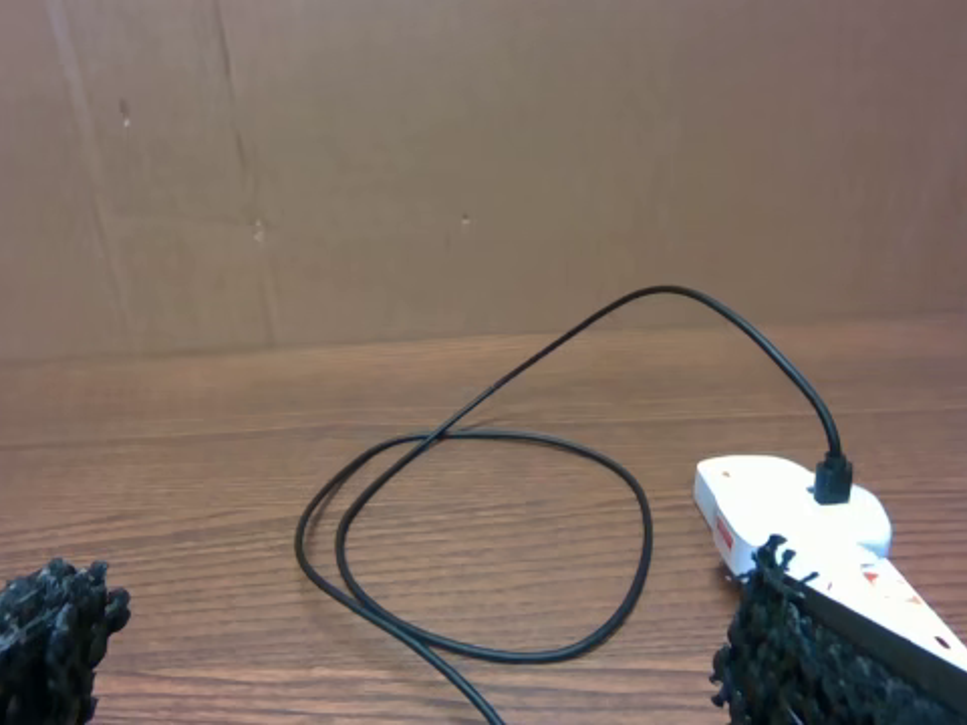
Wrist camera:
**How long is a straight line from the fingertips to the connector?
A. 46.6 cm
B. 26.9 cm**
B. 26.9 cm

